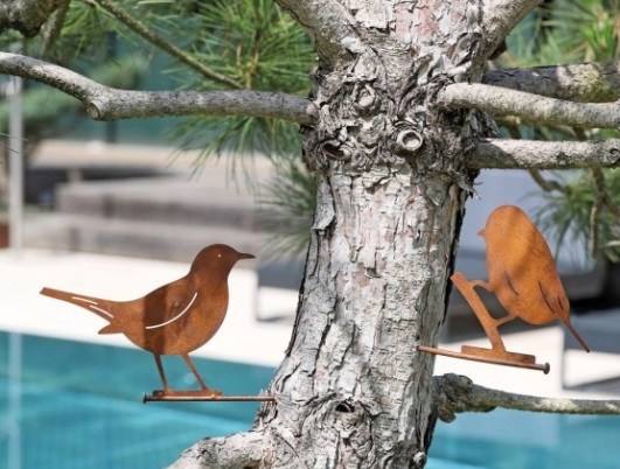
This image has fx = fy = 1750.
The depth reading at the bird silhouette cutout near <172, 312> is 1.50 m.
